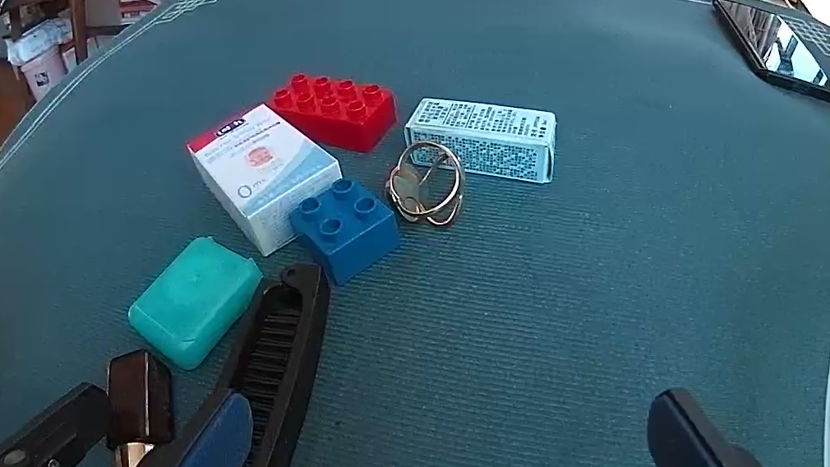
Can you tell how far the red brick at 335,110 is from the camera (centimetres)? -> 24
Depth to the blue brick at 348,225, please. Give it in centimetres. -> 19
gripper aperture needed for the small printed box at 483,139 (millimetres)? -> 32
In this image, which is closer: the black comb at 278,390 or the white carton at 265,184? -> black comb
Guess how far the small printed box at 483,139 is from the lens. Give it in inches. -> 8
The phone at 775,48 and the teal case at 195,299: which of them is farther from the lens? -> phone
